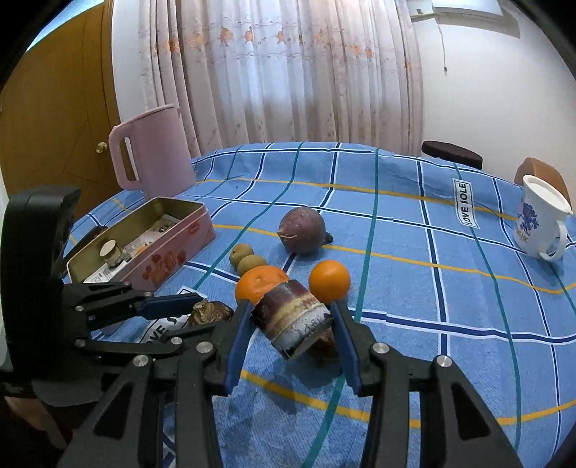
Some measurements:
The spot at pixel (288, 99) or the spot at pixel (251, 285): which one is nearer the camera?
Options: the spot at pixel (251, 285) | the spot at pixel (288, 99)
the spot at pixel (251, 285)
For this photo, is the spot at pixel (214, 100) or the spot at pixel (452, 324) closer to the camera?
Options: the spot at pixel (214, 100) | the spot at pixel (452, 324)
the spot at pixel (452, 324)
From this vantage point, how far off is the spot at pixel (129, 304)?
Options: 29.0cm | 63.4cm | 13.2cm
13.2cm
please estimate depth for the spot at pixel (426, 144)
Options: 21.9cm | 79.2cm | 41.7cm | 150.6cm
150.6cm
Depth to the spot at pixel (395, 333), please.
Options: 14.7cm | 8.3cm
14.7cm
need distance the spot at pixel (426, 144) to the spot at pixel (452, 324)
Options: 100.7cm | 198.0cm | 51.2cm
198.0cm
